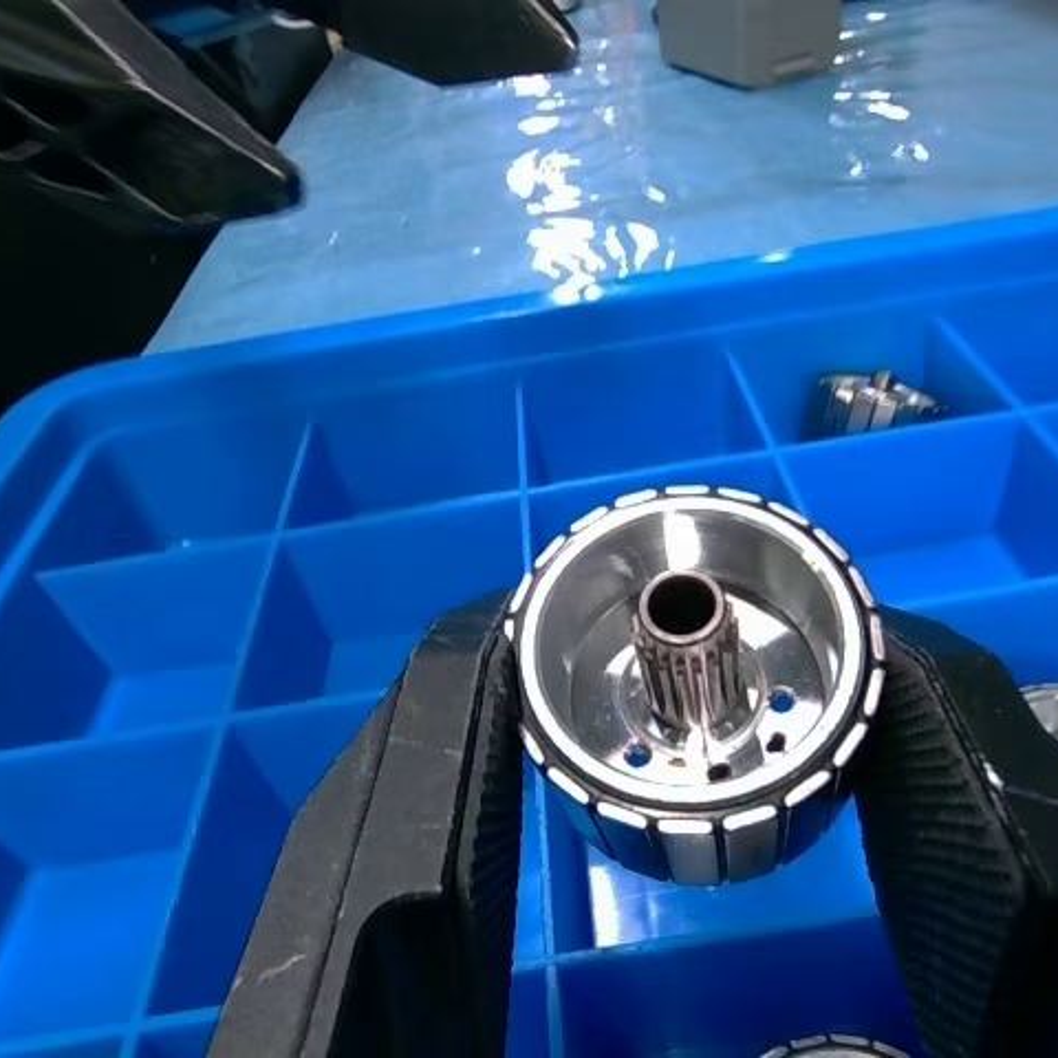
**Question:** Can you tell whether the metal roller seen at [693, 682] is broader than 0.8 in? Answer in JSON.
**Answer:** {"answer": true}

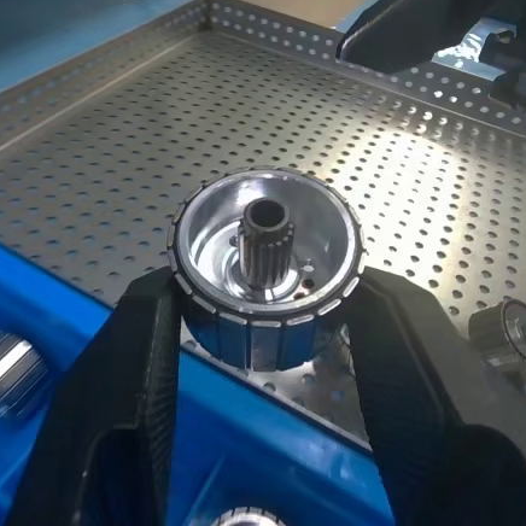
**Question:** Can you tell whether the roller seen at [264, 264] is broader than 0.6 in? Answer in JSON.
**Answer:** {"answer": true}

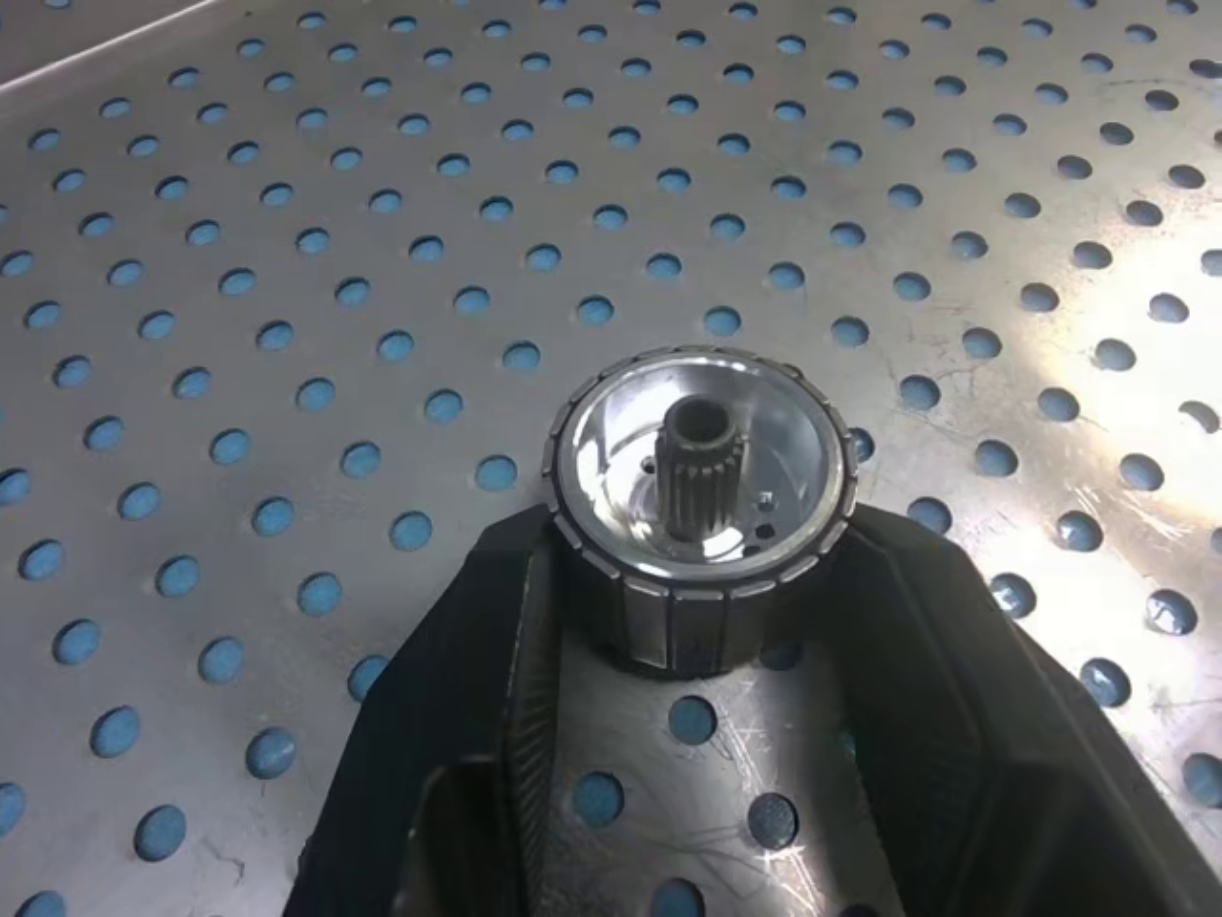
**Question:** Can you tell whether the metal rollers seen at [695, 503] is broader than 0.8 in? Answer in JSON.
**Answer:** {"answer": true}

